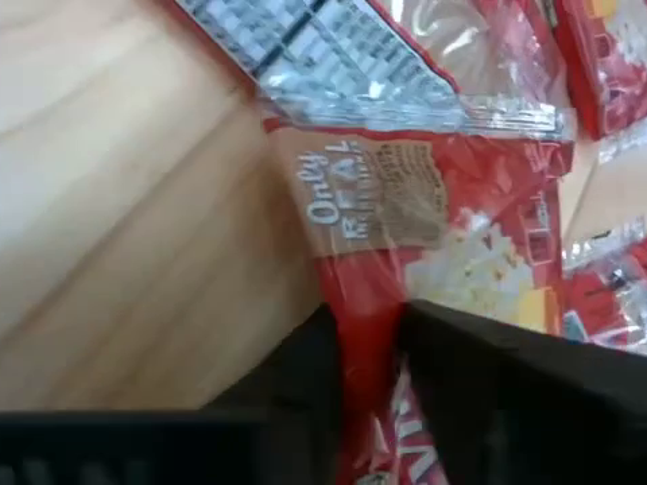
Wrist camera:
Input: Do you have the pinched bag in sight? Reply YES or NO.
Output: YES
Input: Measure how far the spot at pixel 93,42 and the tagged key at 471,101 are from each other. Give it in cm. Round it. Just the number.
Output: tagged key not visible
